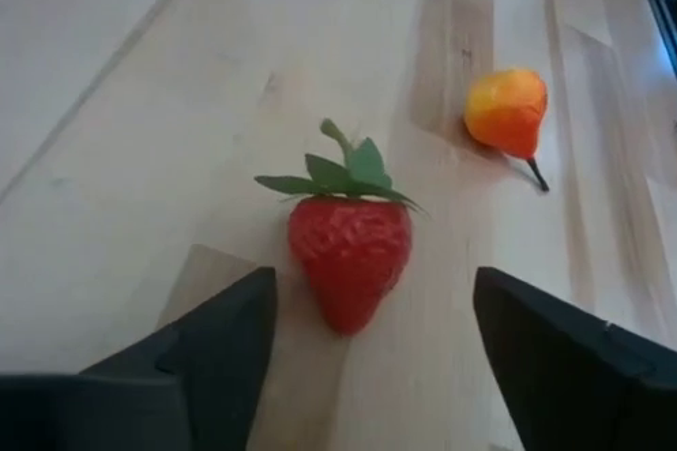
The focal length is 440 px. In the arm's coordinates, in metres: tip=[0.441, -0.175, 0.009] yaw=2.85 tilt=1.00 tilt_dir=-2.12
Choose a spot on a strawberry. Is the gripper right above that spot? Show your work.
Strawberry: pixel (352, 260)
Spot straight below the gripper: (384, 287)
Gap right in the picture ≈ -0.012 m
Gap up in the picture ≈ 0.001 m
Picture right, in the arm's axes = (cos(yaw), sin(yaw)) = (cos(2.85), sin(2.85)) = (-0.958, 0.287)
Picture up, in the arm's axes = (-sin(yaw), cos(yaw)) = (-0.287, -0.958)
Move = gap right · picture right + gap up · picture up = -0.012 · (-0.958, 0.287) + 0.001 · (-0.287, -0.958) = (0.011, -0.004) m
Target = tip + move = (0.441, -0.175) + (0.011, -0.004) = (0.452, -0.179) m
Length of the move = √(0.011² + (-0.004)²) = 0.012 m
Lined up (within 0.02 m)? 0.012 < 0.02, so yes
